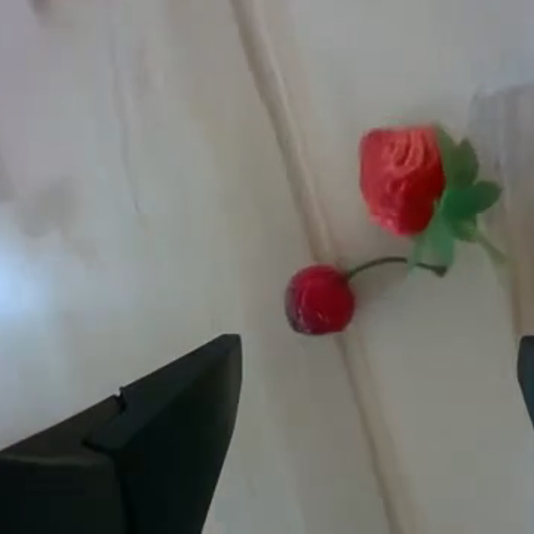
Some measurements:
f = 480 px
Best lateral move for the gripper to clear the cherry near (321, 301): right.
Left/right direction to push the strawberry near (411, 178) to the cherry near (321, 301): left.
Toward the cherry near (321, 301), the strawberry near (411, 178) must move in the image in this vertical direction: down.
